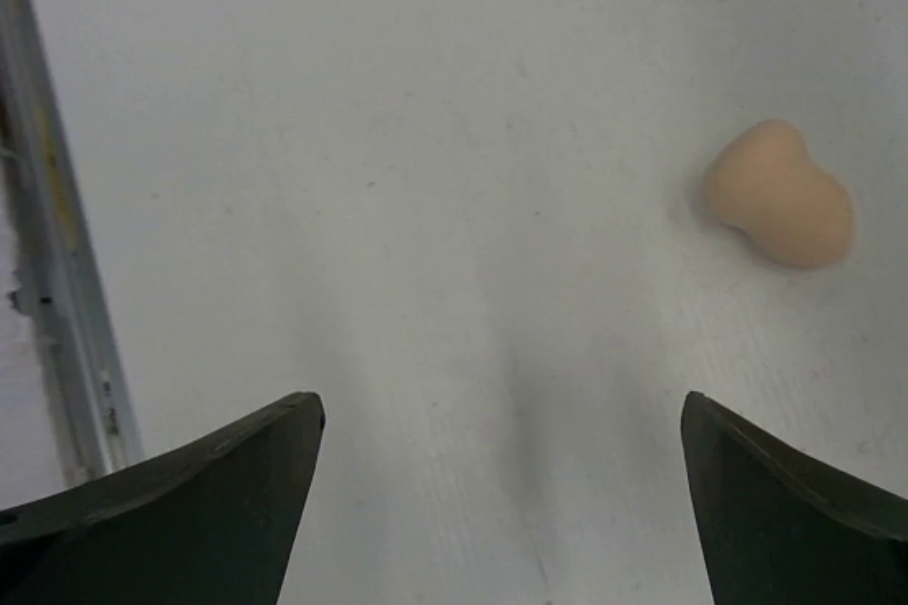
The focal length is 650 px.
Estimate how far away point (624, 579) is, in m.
0.245
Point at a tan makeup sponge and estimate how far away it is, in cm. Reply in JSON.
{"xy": [765, 188], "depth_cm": 21.1}
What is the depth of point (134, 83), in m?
0.290
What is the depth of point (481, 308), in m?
0.259
